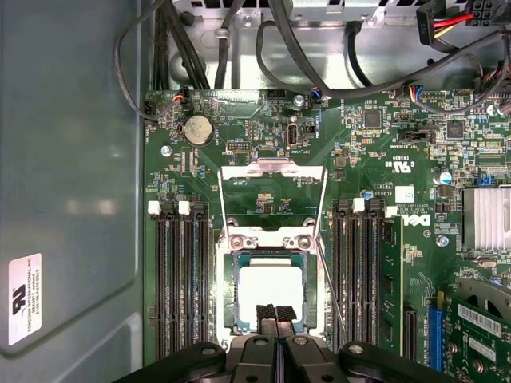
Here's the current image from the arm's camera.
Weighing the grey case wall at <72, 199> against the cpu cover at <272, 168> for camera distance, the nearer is the grey case wall.
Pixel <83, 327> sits 155 mm from the camera.
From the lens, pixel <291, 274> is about 214 mm away.
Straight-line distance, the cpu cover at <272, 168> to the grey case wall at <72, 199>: 126 mm.
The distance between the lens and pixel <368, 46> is 236 mm.
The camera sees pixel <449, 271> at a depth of 220 mm.
